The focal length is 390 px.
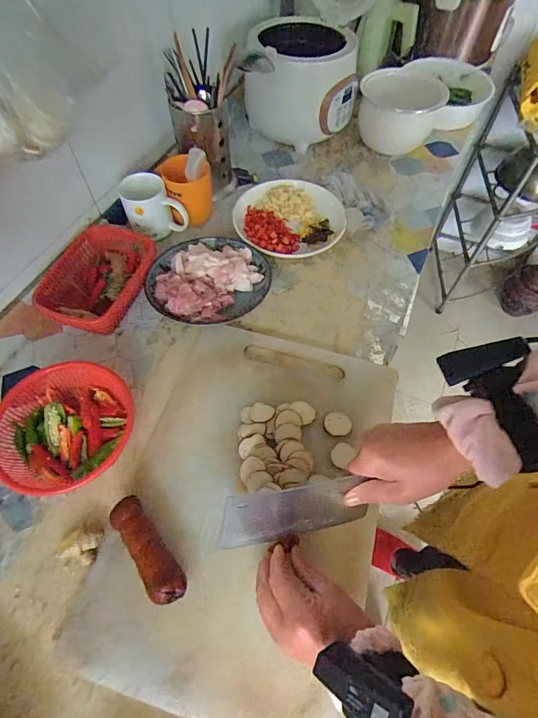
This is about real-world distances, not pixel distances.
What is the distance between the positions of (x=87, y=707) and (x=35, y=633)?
0.304 ft

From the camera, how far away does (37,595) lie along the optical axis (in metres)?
0.433

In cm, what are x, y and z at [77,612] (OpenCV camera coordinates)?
(-20.8, 27.5, 41.9)

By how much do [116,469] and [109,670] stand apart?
0.685 feet

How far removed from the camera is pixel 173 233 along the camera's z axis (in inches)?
28.38

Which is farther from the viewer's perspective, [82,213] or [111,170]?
[111,170]

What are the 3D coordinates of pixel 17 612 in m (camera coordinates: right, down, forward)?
(-0.277, 0.280, 0.426)

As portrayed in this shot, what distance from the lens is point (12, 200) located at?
1.916 feet

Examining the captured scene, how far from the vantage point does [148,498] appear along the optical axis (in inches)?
19.09

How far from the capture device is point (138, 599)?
42.4 cm

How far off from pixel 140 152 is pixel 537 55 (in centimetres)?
120.7

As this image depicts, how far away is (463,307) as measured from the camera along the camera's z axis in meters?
1.612

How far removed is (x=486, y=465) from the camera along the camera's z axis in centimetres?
31.5

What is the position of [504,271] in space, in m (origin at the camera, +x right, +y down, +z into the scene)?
(1.050, -0.391, 1.720)

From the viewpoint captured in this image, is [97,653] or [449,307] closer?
[97,653]

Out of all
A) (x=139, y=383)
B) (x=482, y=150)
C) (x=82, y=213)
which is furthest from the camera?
(x=482, y=150)

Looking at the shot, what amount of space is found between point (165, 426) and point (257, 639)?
0.886 ft

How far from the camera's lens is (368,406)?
0.537m

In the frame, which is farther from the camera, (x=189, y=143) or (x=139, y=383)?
(x=189, y=143)

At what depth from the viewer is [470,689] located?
0.356m

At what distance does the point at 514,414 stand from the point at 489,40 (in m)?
1.207

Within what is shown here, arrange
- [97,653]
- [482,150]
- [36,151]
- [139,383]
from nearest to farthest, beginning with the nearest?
[97,653]
[36,151]
[139,383]
[482,150]

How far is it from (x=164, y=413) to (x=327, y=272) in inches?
14.67
